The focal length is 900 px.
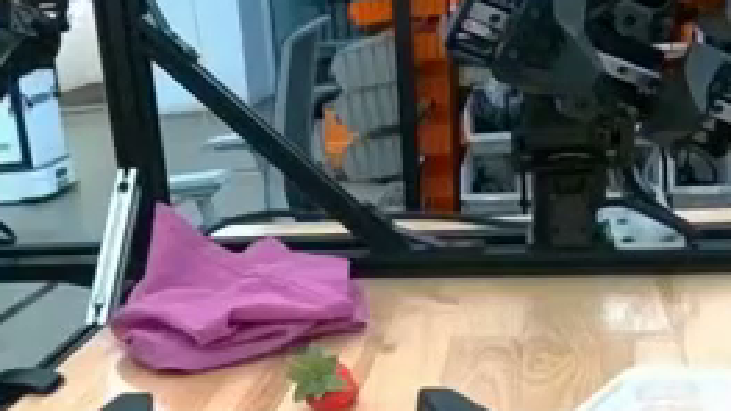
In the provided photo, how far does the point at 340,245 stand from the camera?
81.2cm

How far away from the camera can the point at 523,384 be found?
1.862 ft

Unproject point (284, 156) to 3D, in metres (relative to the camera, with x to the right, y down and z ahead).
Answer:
(-0.072, -0.042, 0.786)

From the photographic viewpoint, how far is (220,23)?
5.121 m

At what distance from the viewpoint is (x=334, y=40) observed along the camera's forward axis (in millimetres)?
3011

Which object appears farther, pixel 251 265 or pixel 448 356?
pixel 251 265

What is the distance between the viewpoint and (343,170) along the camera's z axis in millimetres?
3017

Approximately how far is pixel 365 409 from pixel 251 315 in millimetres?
125

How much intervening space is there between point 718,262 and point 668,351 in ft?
0.558

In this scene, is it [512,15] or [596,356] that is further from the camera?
[596,356]

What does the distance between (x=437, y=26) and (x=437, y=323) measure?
2271 millimetres

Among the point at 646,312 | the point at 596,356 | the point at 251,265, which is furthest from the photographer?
the point at 251,265

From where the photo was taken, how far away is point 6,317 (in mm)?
3192

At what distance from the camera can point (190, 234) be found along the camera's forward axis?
750mm

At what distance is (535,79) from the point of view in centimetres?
53.6

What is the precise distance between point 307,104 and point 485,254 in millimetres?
1703

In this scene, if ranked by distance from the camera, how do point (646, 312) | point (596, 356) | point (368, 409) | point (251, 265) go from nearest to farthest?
1. point (368, 409)
2. point (596, 356)
3. point (646, 312)
4. point (251, 265)

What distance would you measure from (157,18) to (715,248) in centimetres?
49.0

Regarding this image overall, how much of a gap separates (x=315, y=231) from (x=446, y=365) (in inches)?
10.75

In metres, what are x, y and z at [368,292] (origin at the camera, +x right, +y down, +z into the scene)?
(0.000, 0.073, 0.754)

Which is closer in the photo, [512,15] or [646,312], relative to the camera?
[512,15]

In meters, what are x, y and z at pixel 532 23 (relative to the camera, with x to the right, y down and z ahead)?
(0.089, -0.101, 0.538)

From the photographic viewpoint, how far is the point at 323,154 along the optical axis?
3.012 m
